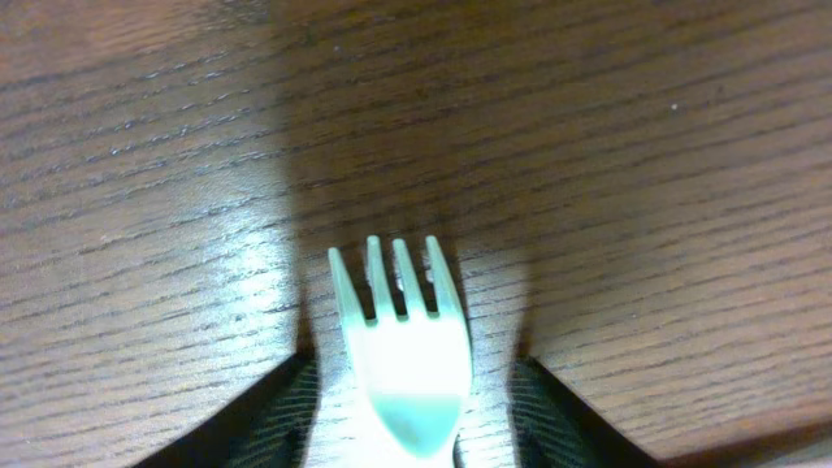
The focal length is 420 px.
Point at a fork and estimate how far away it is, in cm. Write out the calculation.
Pixel: (408, 350)
Edge pixels: (352, 365), (469, 336)
Size in the image = sqrt((469 - 352)^2 + (365 - 336)^2) = 121 px
Physical size ≈ 2.6 cm
Distance = focal length * physical size / size in the image = 420 * 2.6 / 121 = 9.0 cm
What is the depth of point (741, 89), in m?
0.07
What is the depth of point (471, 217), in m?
0.08
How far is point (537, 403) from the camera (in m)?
0.08
